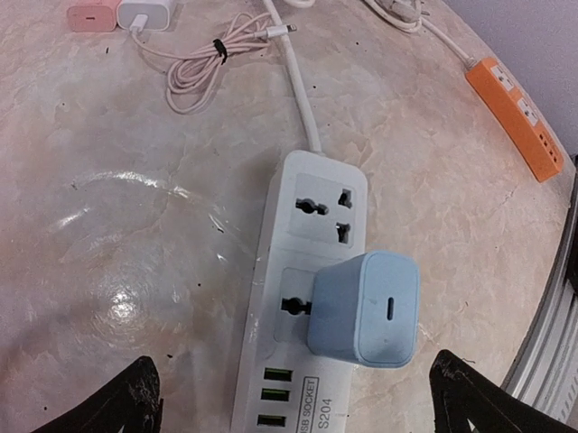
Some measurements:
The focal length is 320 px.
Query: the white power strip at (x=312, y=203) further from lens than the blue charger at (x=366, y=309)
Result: yes
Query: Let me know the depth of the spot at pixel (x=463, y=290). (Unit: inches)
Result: About 8.2 in from the camera.
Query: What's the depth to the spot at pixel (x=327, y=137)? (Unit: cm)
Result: 21.4 cm.
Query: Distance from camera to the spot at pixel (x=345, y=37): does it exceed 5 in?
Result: yes
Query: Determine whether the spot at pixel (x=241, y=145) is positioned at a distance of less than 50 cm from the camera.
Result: yes
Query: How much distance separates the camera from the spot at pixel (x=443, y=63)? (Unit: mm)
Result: The depth is 305 mm.
